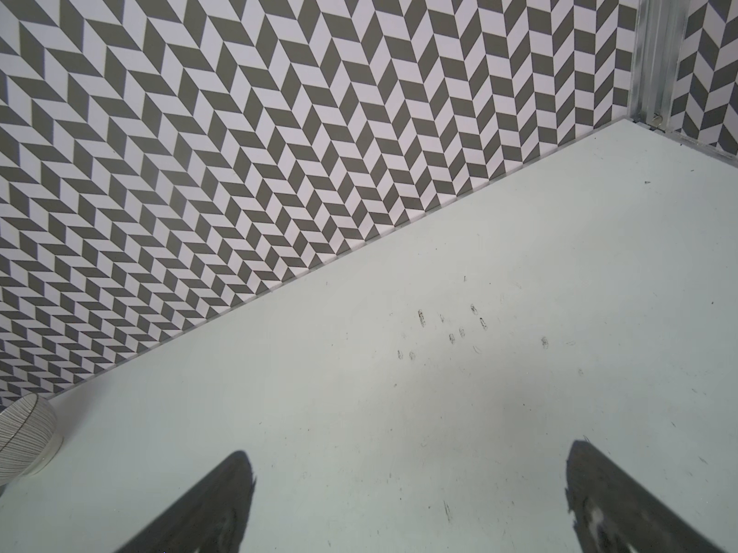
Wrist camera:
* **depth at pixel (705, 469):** 14.3 cm
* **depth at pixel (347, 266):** 43.3 cm
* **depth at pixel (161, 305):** 51.4 cm
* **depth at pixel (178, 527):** 6.7 cm
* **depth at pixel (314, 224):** 46.5 cm
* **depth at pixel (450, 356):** 26.3 cm
